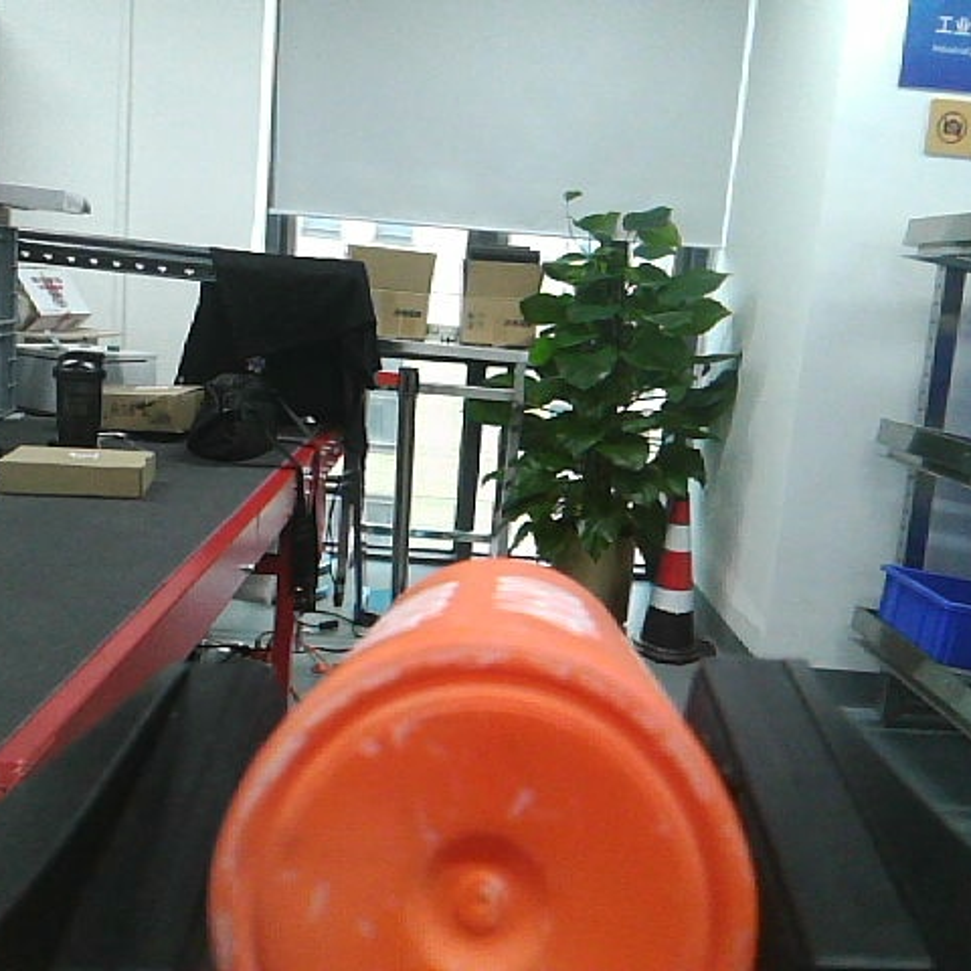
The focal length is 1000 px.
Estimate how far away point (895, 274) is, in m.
3.072
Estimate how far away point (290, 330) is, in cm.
263.0
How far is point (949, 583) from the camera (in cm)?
295.2
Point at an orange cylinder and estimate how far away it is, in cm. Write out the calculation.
Location: (488, 793)
Edge pixels: (251, 764), (713, 764)
Apparent size = 713 - 251 = 462 px
True size ≈ 3.8 cm
Distance = focal length · true size / apparent size = 1000 · 3.8 / 462 = 8.2 cm
